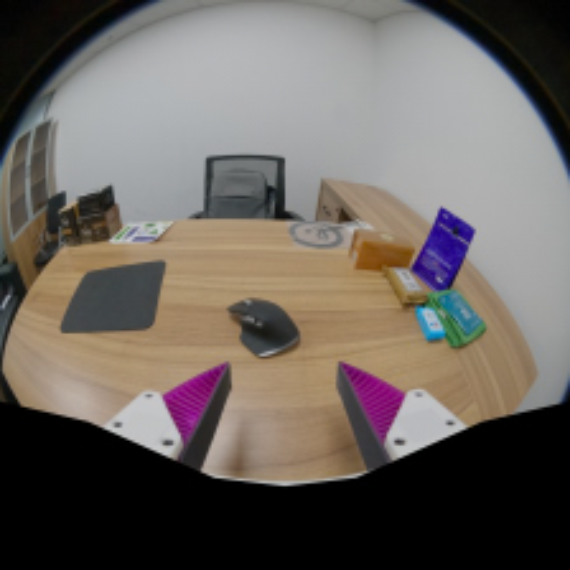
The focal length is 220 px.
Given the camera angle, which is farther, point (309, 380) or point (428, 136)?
point (428, 136)

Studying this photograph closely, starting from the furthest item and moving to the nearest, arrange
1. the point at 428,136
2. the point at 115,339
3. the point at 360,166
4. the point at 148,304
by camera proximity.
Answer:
the point at 360,166 > the point at 428,136 > the point at 148,304 > the point at 115,339

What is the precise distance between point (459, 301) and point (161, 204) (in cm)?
204.5

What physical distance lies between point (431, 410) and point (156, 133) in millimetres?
2030

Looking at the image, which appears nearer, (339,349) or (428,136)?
(339,349)

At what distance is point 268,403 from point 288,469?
0.312ft

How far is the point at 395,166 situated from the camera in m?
1.200

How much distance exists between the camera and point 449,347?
13.45 inches

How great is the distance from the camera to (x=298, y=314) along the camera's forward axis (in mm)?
386

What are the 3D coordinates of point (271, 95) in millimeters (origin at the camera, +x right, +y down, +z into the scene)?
(-106, -1385, 1181)

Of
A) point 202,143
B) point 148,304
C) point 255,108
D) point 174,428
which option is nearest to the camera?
point 174,428

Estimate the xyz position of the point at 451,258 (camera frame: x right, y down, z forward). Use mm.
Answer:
(408, -63, 431)

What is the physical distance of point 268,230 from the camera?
2.059 feet

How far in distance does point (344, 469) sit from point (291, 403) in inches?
4.63

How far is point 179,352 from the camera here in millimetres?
297

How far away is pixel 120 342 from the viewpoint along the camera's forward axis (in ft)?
0.938

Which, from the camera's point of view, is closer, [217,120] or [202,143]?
[217,120]

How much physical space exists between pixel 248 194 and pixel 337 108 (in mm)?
1122

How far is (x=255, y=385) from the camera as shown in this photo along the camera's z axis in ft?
0.903

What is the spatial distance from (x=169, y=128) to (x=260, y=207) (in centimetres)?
118.9

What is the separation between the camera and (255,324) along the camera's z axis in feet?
1.018

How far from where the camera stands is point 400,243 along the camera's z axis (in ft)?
1.603

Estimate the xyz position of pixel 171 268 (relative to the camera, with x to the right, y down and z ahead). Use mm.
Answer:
(-254, -35, 452)
